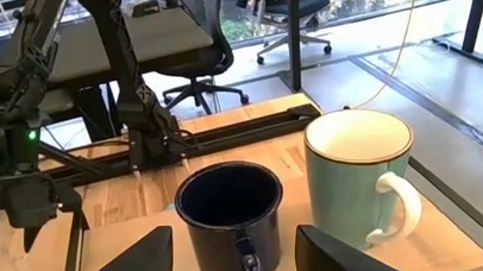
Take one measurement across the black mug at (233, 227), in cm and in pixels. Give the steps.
Actual span ≈ 8.2 cm
Edge pixels: (188, 226), (277, 228)
Apparent span = √((277 - 188)² + (228 - 226)²) = 89 px
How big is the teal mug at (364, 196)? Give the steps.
Actual span ≈ 13.6 cm
Edge pixels: (354, 109), (371, 245)
Apparent span = √((371 - 354)² + (245 - 109)²) = 137 px
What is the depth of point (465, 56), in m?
3.190
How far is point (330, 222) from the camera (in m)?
0.388
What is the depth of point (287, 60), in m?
3.634
